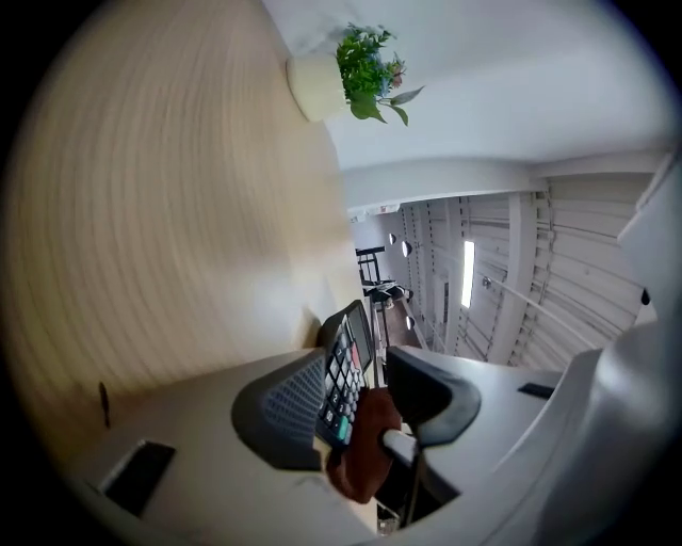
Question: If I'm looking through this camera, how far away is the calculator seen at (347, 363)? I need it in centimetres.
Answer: 18.6 cm

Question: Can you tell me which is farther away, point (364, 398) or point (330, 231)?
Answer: point (330, 231)

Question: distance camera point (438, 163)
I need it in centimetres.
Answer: 104.5 cm

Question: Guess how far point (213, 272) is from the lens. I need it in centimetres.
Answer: 6.1 cm

